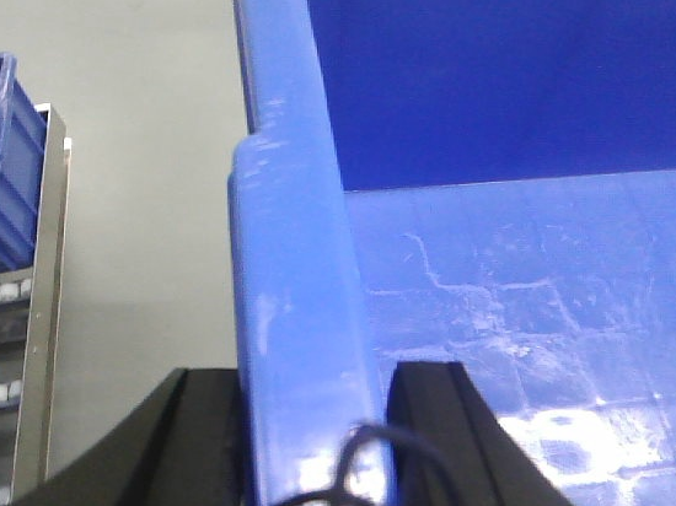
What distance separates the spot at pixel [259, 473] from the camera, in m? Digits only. 0.099
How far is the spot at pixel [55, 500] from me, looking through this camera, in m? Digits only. 0.073
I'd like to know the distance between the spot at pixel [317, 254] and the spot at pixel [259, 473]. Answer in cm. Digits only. 3.6
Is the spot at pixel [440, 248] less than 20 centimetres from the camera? nope
